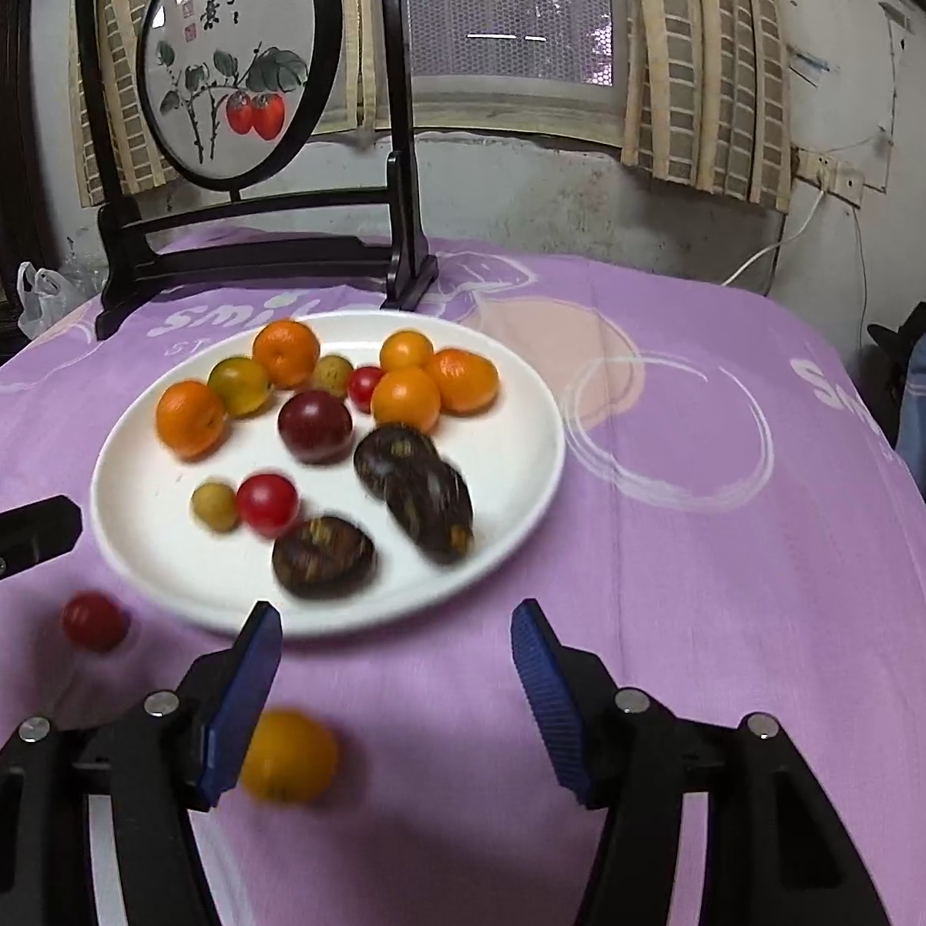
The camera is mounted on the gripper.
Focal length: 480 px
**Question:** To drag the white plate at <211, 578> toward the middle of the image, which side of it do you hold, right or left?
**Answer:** right

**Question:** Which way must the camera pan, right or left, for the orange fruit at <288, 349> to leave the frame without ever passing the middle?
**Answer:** right

